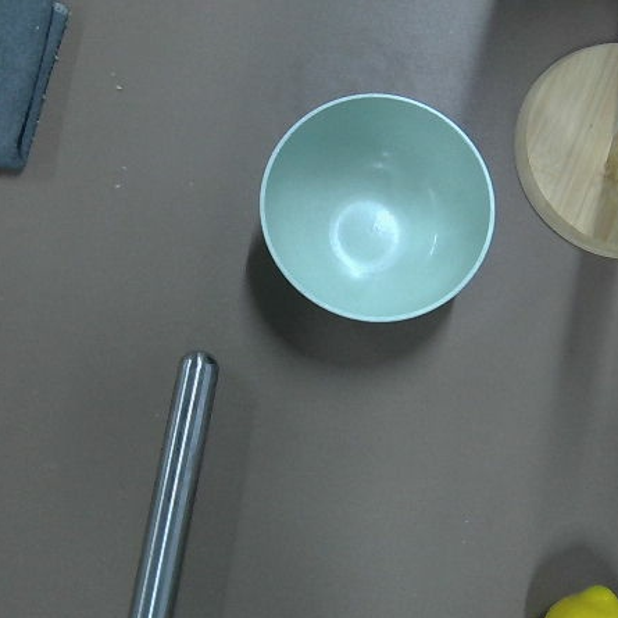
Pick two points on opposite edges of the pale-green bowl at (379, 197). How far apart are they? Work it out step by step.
Physical size ~ 13.3 cm
Edge pixels: (260, 208), (495, 208)
Size in pixels = 495 - 260 = 235 px
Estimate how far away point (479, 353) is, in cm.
41.1
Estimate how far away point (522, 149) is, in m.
0.423
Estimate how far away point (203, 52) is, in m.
0.430
